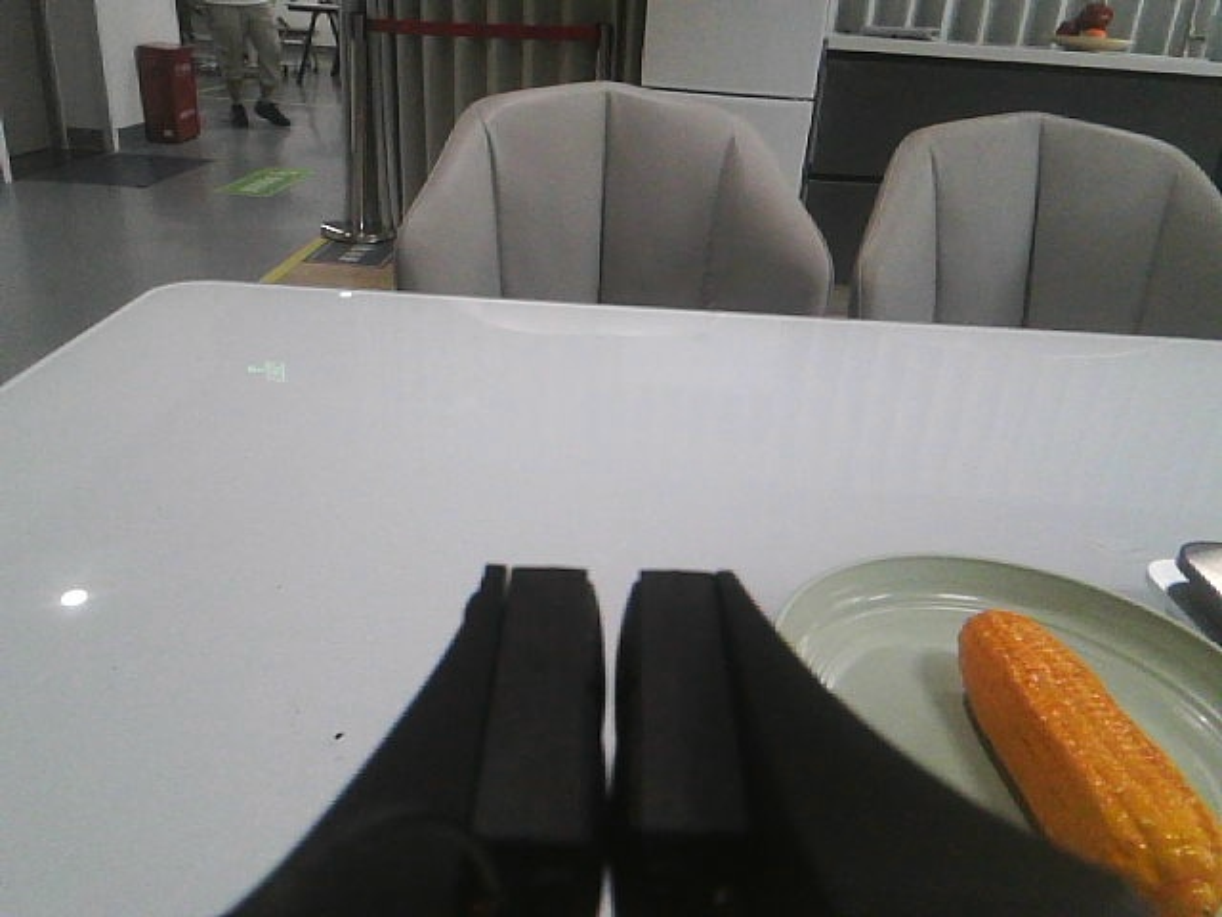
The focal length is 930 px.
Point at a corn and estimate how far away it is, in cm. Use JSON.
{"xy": [1100, 788], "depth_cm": 29.1}
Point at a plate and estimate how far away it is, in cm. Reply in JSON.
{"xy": [875, 625], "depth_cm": 41.5}
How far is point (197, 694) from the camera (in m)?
0.37
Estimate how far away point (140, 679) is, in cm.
37.5
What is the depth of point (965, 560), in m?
0.44
